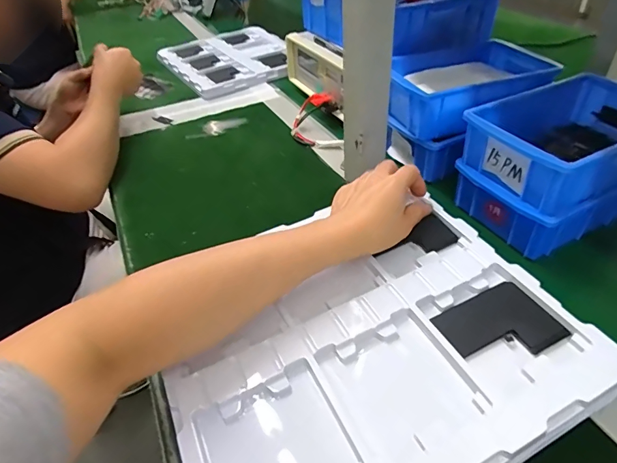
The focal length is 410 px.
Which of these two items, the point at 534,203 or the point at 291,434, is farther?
the point at 534,203

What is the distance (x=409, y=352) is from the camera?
1.089 feet

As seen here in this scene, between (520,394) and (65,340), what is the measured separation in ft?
1.01

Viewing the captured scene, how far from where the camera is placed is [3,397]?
201mm

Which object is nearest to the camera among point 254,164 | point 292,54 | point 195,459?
point 195,459

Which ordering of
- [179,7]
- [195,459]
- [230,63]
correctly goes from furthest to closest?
[179,7] → [230,63] → [195,459]

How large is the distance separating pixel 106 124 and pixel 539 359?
58.0 centimetres

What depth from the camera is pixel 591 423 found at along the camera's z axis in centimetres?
31.0

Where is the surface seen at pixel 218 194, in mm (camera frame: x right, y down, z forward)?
(-117, -48, 532)

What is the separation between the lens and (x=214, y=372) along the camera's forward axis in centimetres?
32.6

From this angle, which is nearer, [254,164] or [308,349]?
[308,349]

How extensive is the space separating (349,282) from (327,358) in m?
0.09

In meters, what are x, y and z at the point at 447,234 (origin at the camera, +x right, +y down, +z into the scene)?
(0.143, 0.003, 0.421)

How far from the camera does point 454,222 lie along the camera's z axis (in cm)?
42.4

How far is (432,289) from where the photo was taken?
366 mm

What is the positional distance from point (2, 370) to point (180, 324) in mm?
100

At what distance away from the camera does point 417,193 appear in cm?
44.3

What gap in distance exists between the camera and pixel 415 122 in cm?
50.2

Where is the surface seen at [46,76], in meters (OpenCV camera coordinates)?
(-0.864, -0.511, 1.348)

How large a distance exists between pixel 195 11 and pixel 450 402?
123.6cm

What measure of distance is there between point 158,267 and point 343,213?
16.7 centimetres

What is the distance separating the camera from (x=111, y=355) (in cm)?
26.0

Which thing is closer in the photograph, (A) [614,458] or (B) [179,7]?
(A) [614,458]
